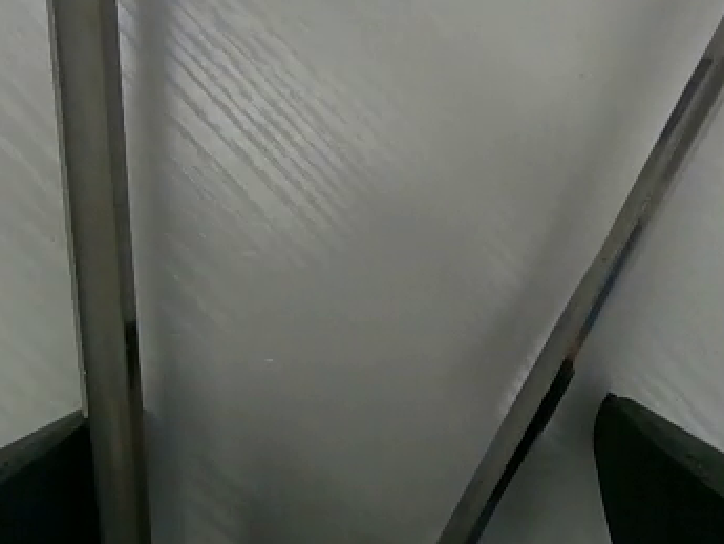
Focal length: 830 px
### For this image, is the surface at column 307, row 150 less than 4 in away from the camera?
No.

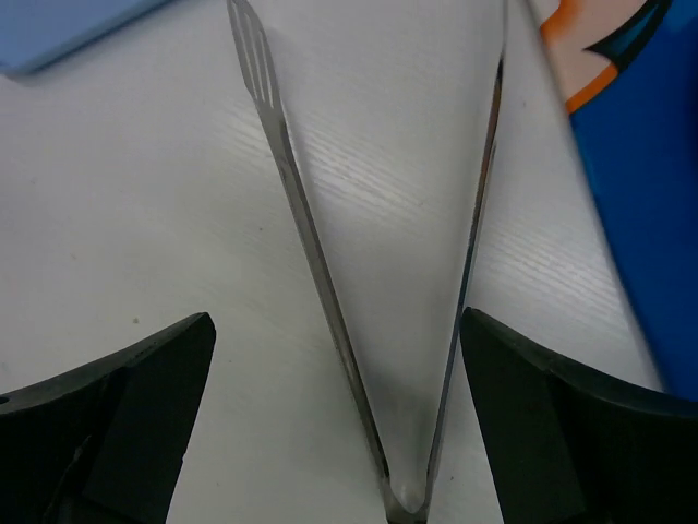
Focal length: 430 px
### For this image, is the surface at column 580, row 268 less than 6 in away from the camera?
No.

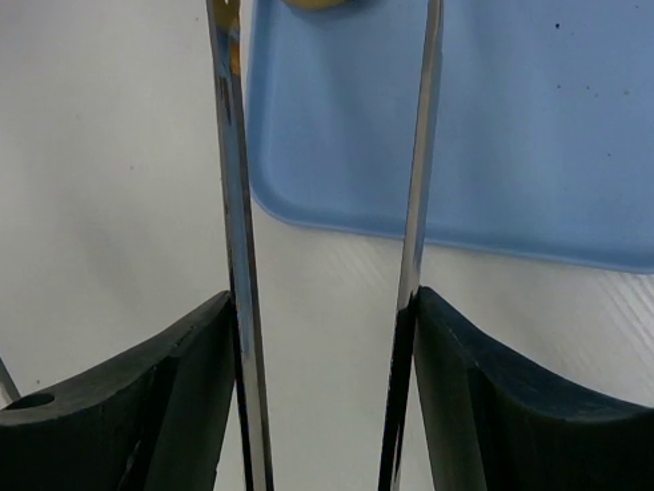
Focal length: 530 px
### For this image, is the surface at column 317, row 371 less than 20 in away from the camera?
Yes.

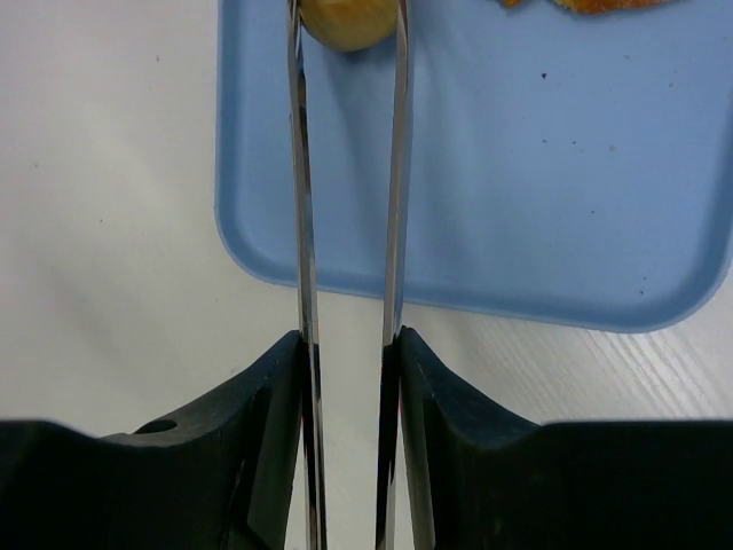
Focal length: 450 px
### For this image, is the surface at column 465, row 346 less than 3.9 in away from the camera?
No.

